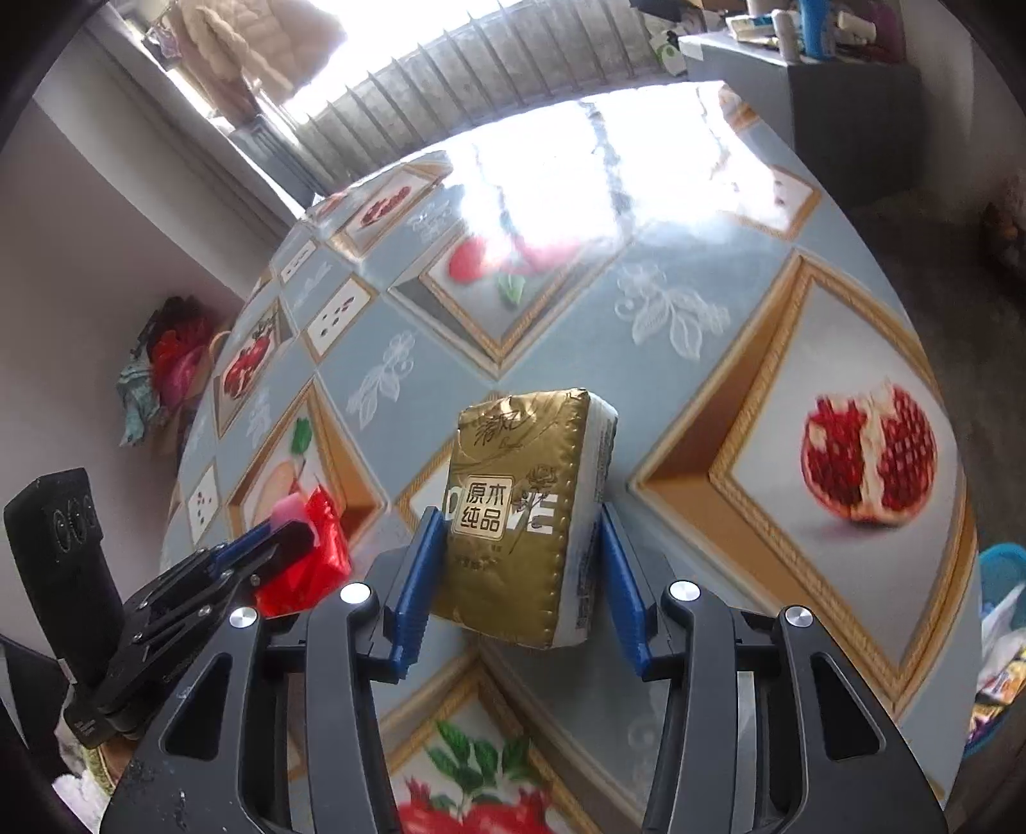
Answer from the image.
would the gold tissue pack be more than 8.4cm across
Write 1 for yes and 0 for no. 0
